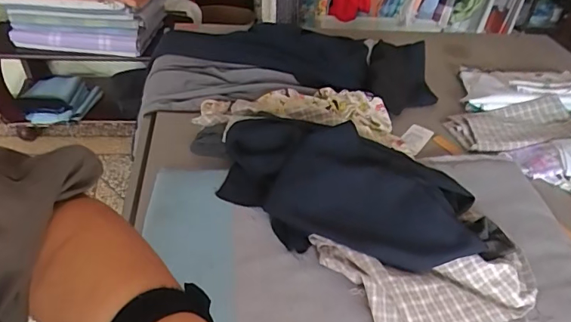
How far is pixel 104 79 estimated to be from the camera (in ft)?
8.05

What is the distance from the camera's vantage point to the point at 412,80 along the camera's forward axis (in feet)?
3.54

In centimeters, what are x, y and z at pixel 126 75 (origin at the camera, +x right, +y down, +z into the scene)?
(-84.3, -45.5, 237.5)

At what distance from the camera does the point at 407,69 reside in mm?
1096

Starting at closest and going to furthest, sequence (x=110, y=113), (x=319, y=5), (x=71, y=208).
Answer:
(x=71, y=208) → (x=110, y=113) → (x=319, y=5)

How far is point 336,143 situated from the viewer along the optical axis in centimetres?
70.9

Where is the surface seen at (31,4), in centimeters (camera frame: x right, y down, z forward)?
(-103.5, -63.8, 182.4)

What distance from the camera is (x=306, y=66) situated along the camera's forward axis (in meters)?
1.08

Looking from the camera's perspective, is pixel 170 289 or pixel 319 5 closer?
pixel 170 289

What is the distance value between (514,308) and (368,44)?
0.70 m

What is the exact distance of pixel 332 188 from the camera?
26.16 inches

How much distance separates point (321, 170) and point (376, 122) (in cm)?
30.1

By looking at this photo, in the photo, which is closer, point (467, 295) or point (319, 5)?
point (467, 295)

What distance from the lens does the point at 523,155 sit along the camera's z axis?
3.080ft

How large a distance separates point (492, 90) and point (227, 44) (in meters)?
0.68

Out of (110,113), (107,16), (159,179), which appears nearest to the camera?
(159,179)

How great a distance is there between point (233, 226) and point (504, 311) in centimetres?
40.7

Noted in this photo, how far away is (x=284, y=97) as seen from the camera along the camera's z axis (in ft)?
3.15

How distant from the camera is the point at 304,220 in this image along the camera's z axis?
2.215ft

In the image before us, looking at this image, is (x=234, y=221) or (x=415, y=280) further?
(x=234, y=221)

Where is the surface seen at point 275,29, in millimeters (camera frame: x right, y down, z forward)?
(-26, -337, 1152)

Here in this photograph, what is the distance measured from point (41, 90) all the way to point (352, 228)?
219.1 cm

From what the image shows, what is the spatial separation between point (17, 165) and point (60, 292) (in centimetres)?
8.5
